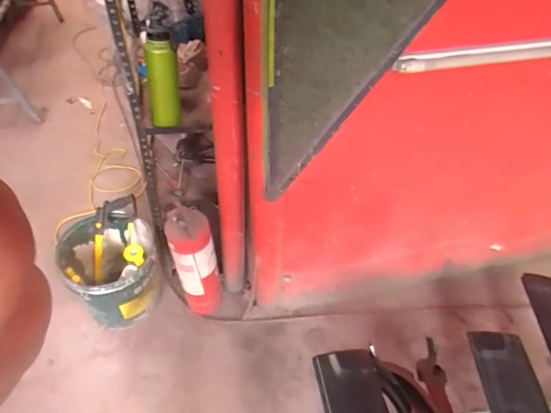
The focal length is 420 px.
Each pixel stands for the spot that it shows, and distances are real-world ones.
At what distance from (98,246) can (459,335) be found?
1.269m

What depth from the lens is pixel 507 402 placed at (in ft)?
3.180

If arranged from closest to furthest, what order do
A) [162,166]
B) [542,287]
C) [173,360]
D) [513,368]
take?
[513,368] < [542,287] < [173,360] < [162,166]

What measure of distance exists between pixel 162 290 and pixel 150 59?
802 millimetres

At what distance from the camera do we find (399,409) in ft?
3.168

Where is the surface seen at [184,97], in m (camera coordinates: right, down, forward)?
(-0.285, -0.341, 1.310)

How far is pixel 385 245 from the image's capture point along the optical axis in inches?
55.05

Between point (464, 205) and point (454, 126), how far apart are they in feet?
1.116

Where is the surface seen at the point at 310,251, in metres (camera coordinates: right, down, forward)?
(0.110, 0.143, 1.332)

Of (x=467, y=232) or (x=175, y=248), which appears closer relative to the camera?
(x=175, y=248)

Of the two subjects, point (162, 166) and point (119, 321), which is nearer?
point (119, 321)

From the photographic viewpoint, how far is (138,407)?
1262 mm

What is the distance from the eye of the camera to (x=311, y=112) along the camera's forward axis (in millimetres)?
964

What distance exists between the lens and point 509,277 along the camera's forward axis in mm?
1637

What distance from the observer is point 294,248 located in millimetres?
1297

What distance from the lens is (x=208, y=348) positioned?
138.7cm

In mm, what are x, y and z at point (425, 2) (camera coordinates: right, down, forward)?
(305, -417, 871)

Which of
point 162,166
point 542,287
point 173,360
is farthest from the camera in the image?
point 162,166

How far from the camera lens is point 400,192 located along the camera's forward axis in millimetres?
1265

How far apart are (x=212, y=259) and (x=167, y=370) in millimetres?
388

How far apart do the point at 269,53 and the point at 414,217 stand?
0.766 metres

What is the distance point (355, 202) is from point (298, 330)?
498 mm

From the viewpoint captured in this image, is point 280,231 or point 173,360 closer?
point 280,231
